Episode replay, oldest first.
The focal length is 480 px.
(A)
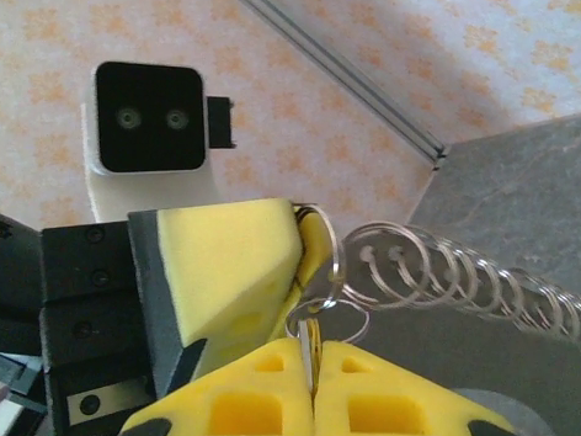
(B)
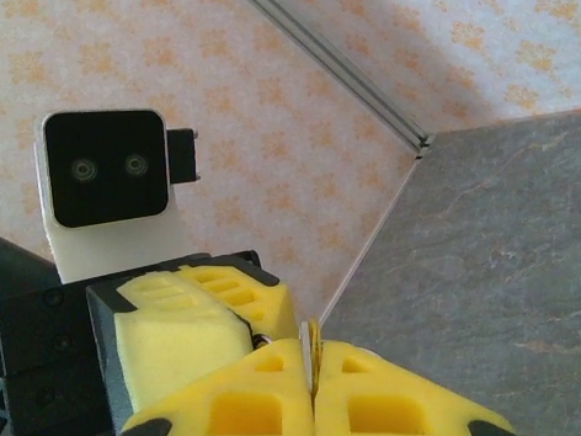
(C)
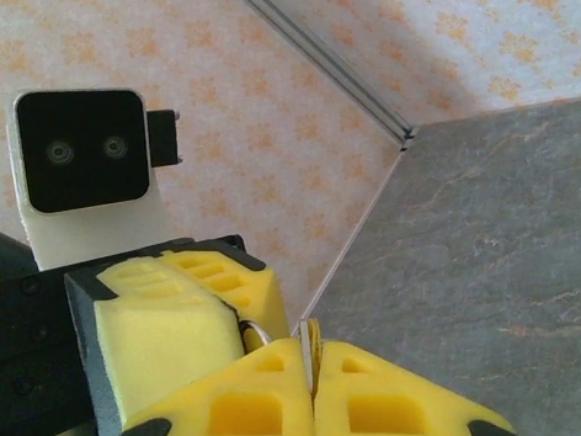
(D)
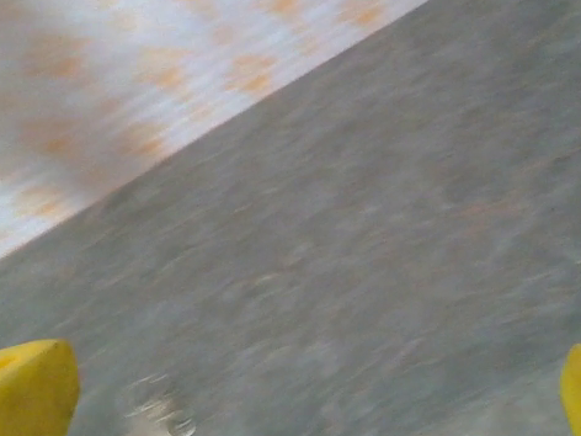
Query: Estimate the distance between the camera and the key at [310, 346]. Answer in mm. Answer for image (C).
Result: 88 mm
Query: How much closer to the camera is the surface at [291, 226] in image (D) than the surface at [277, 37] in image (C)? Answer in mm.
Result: 417 mm
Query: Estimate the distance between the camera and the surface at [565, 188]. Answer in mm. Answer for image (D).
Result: 329 mm
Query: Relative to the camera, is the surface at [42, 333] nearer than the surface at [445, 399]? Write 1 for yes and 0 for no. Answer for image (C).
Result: 0
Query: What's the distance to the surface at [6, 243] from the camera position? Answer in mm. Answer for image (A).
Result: 225 mm
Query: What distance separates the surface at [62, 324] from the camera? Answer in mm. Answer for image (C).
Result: 163 mm
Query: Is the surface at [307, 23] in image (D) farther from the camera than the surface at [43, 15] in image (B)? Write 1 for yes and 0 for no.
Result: 0
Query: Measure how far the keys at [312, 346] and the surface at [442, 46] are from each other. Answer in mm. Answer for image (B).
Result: 672 mm
